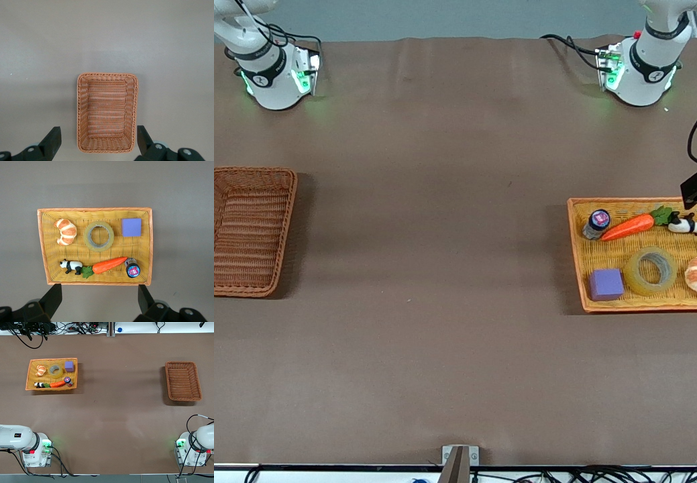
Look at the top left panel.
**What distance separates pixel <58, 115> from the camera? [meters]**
I'd say 0.588 meters.

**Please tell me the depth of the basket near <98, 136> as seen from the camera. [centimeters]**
60.0 centimeters from the camera.

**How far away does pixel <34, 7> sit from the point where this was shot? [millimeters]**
I'd say 540 millimeters.

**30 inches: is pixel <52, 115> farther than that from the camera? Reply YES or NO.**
NO

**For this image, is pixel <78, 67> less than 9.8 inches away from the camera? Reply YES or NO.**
NO

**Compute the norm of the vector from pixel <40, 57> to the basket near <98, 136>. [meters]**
Best guess: 0.439 meters.

